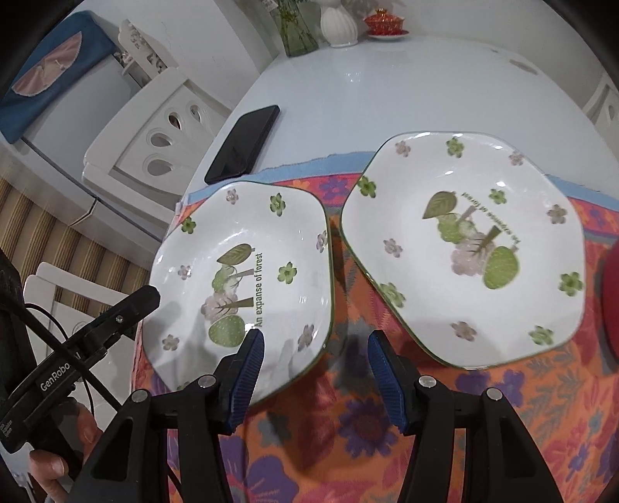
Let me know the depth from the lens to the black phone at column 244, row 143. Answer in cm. About 29 cm.
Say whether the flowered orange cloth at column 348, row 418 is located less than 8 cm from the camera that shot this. Nope.
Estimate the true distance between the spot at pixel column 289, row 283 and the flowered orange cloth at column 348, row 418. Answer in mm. About 105 mm.
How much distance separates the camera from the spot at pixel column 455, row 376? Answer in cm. About 12 cm.
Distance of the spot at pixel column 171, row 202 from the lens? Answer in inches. About 14 in.
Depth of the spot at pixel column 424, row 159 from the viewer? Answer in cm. About 17 cm.
